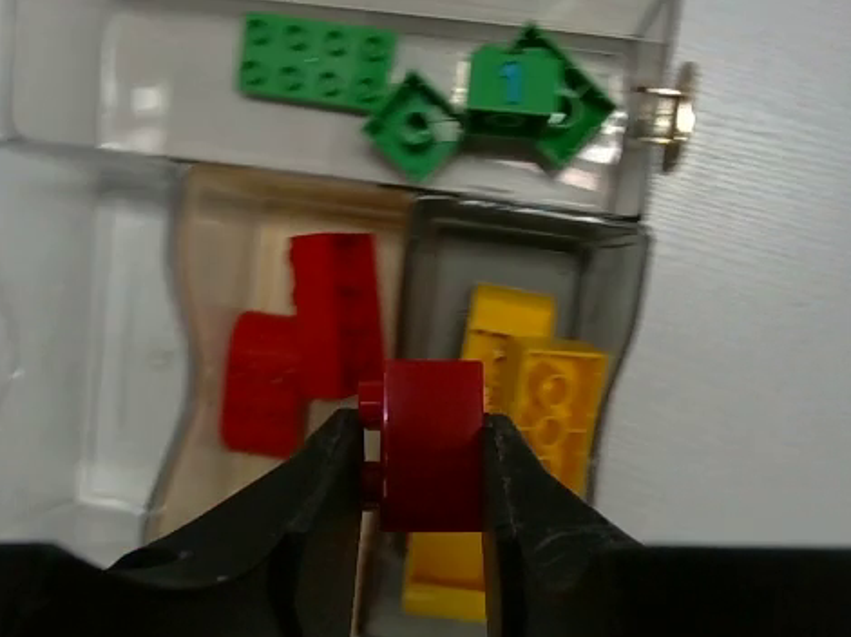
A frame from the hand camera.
[INFO] depth to the yellow lego at (554, 379): 26.1 cm
[INFO] the green brick at (328, 64) grasp width: 3.2 cm
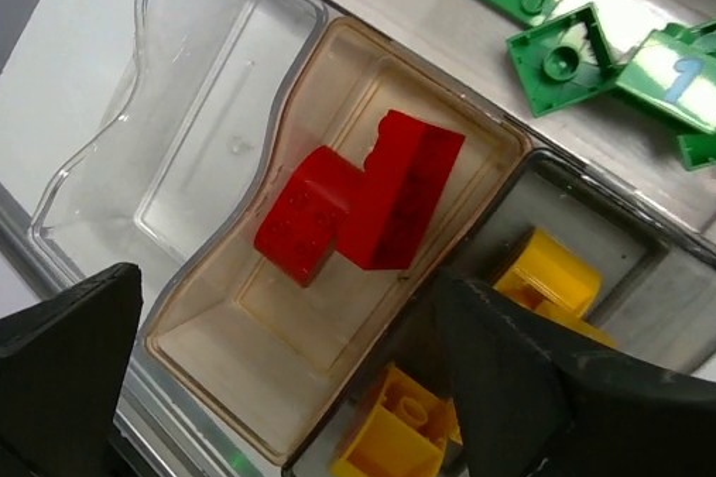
[INFO] depth to the yellow lego at (390, 455): 21.0 cm
[INFO] the red lego at (408, 165) grasp width: 3.5 cm
